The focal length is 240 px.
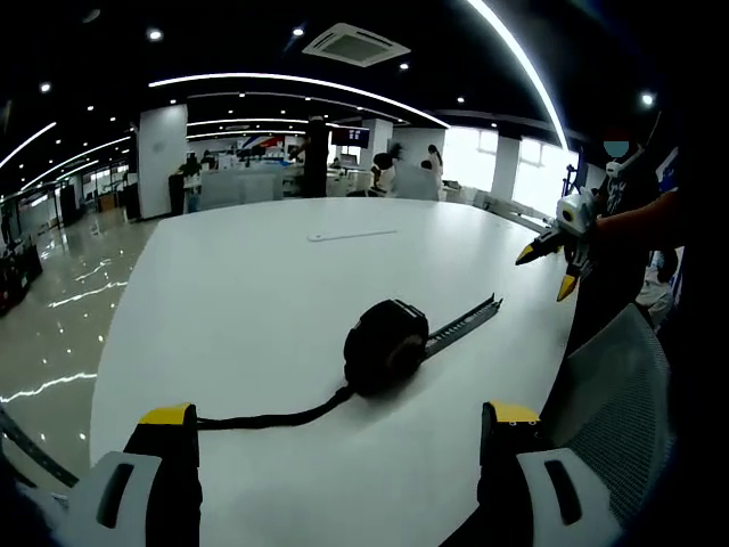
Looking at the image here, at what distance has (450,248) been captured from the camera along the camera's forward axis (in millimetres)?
639

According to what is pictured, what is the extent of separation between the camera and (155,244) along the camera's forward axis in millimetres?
536

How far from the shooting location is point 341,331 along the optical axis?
1.009 feet

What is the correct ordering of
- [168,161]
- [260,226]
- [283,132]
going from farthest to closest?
1. [283,132]
2. [168,161]
3. [260,226]

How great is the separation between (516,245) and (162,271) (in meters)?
1.171

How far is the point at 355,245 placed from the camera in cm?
58.5

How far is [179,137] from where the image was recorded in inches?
140.96

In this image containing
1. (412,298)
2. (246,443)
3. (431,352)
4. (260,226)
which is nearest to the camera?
(246,443)

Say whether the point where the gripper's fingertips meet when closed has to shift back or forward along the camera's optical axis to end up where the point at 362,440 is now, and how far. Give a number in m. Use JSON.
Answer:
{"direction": "forward", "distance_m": 0.066}

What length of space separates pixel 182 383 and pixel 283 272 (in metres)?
0.273

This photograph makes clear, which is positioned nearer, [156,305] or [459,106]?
[156,305]

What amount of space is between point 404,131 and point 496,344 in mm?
7881

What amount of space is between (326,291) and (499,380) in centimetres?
29.0

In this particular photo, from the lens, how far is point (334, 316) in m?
0.334

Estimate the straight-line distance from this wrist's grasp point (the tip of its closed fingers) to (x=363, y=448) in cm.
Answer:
9.8

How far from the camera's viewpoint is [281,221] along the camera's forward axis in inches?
28.76

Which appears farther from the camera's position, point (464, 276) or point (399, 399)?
point (464, 276)

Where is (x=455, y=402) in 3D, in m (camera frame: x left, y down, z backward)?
(-0.111, 0.120, -0.217)

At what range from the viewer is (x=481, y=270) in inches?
20.78

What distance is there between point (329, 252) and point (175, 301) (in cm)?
33.6

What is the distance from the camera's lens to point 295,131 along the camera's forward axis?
538.3 centimetres

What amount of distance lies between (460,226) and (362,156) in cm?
629.1

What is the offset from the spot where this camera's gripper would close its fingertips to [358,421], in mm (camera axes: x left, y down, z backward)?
(-4, 63, -83)

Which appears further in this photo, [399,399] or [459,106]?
[459,106]

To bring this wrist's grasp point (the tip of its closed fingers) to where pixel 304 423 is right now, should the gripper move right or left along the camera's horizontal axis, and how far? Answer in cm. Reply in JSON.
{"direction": "left", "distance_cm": 4.5}

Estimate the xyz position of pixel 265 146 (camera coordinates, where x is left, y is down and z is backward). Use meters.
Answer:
(2.199, -3.730, -5.225)

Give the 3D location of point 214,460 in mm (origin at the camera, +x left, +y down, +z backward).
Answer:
(115, 145, -141)
